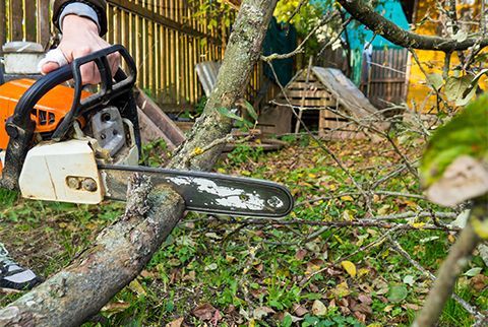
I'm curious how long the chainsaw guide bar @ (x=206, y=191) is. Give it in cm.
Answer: 39.0 cm
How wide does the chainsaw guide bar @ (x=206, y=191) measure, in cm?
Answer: 7.9 cm
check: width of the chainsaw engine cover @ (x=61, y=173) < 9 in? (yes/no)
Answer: Yes
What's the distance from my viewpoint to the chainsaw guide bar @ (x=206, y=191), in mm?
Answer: 1346 mm
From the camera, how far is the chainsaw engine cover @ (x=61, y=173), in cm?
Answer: 137.0 cm
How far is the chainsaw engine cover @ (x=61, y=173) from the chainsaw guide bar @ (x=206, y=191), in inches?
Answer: 11.9 in
